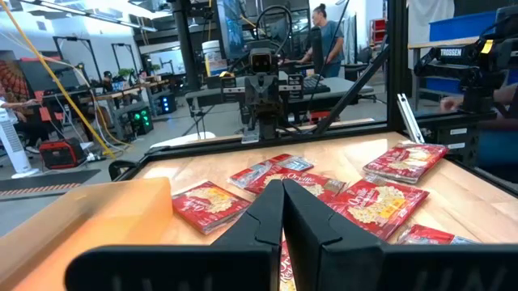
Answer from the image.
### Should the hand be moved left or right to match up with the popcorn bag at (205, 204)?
left

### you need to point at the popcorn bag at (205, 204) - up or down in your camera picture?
down

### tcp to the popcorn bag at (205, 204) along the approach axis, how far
30.9 cm

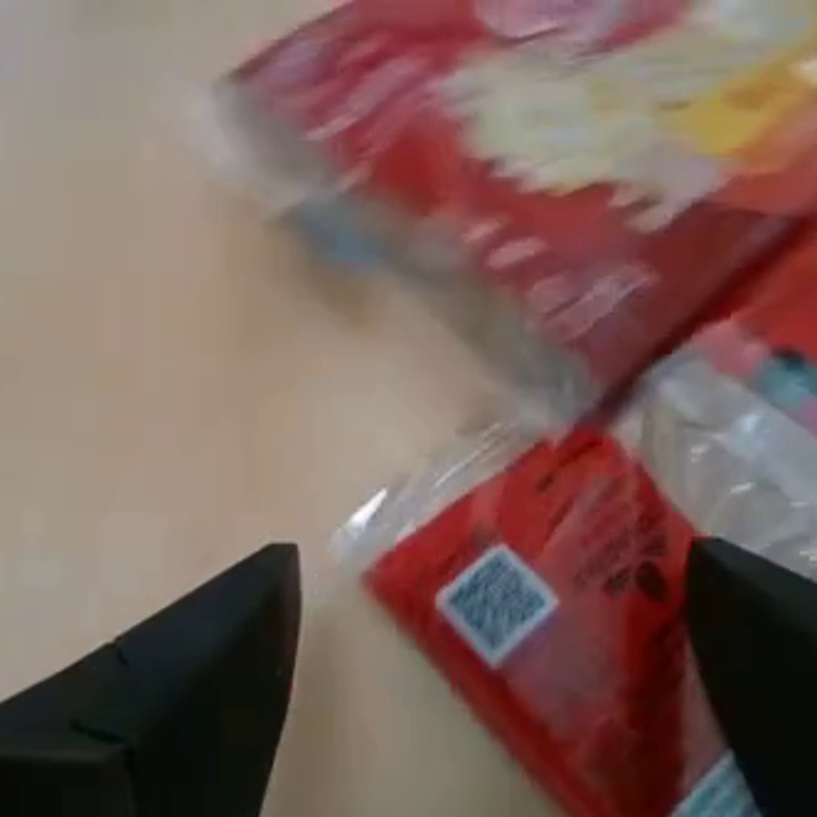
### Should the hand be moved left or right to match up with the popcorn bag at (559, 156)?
right

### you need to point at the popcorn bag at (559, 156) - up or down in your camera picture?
up

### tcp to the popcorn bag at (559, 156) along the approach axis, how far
4.7 cm

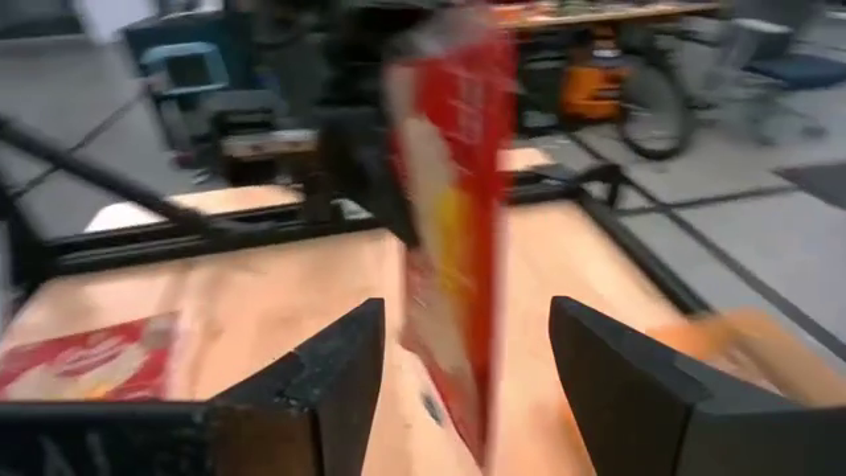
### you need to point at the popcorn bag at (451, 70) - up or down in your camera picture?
up

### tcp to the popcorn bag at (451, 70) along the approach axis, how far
5.9 cm

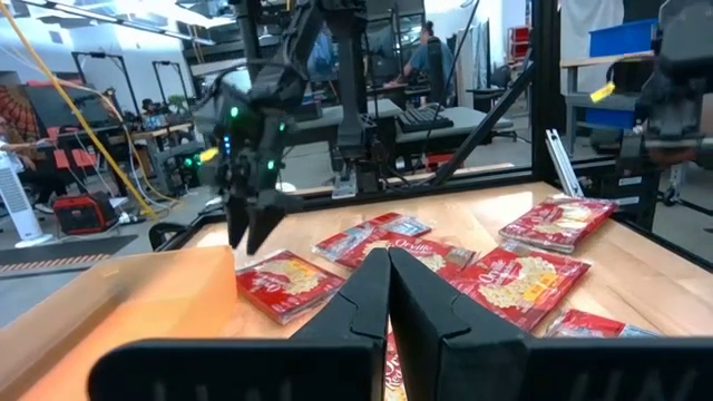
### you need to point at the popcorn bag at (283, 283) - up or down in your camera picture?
down

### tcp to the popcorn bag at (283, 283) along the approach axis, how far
30.8 cm

